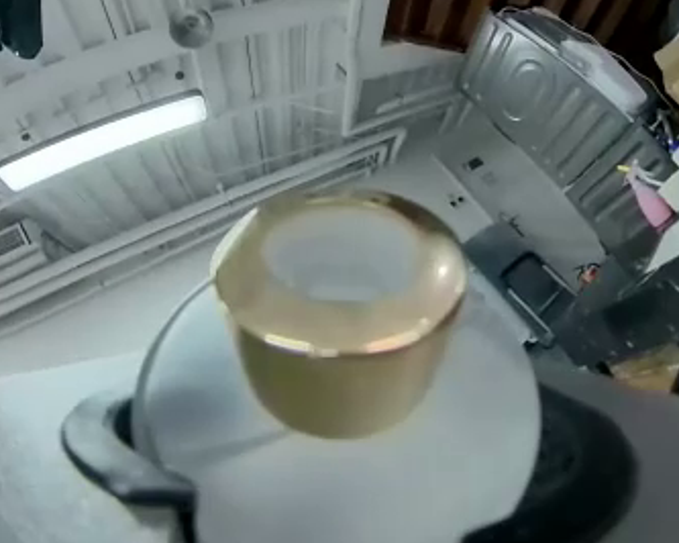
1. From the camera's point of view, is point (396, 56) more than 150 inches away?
No
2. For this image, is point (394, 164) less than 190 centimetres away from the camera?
No
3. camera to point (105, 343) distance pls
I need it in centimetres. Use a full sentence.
The distance from the camera to point (105, 343) is 223.1 centimetres.
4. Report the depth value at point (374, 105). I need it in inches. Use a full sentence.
The range from the camera to point (374, 105) is 94.9 inches.
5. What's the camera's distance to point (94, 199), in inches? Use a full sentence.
The distance from the camera to point (94, 199) is 75.6 inches.
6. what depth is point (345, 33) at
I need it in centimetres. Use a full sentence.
Looking through the camera, point (345, 33) is about 162.9 centimetres away.
